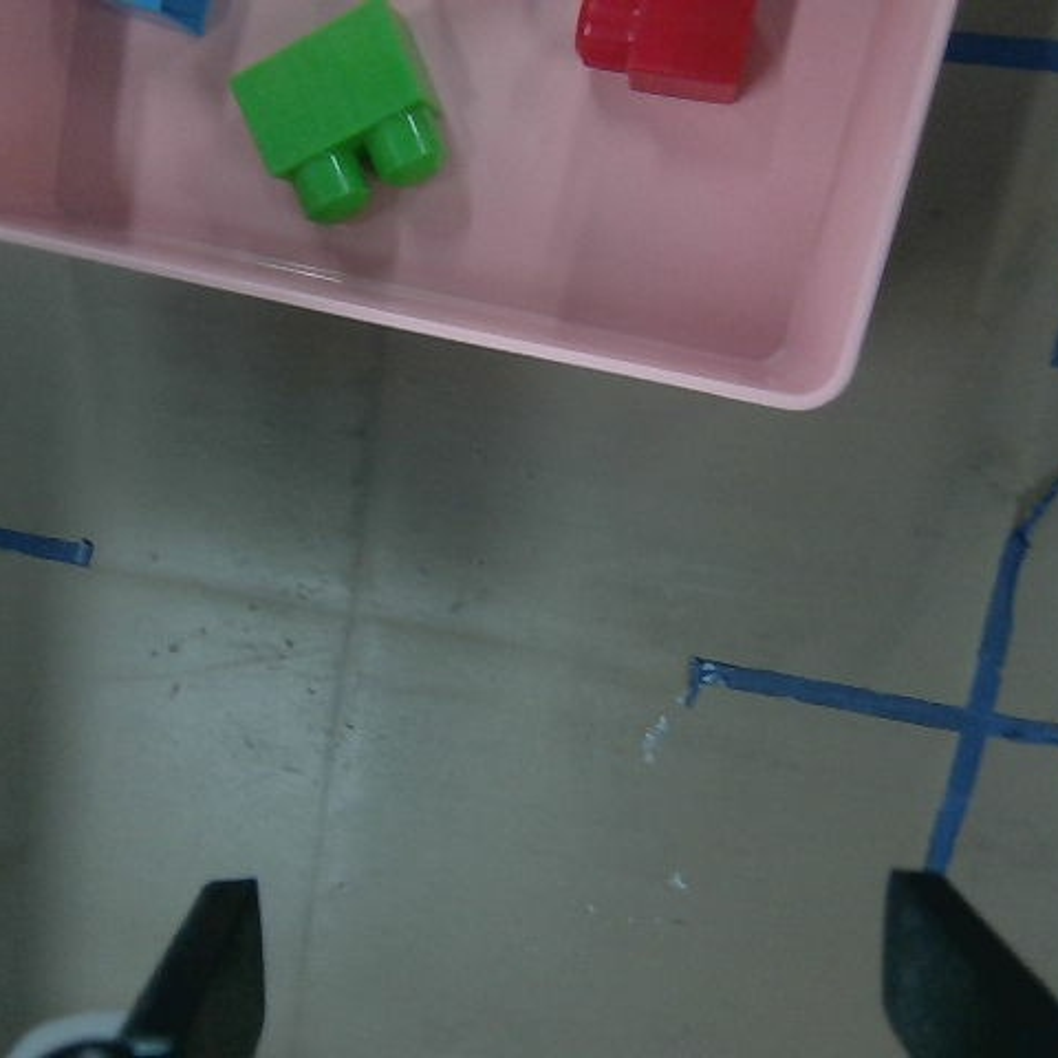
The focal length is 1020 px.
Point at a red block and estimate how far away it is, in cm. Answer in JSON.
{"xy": [679, 49], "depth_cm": 34.8}
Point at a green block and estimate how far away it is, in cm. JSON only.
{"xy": [342, 100], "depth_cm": 36.2}
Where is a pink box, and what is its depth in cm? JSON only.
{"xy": [616, 230], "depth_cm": 38.5}
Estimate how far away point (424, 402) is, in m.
0.412
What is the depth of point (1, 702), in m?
0.472
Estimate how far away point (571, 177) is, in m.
0.385
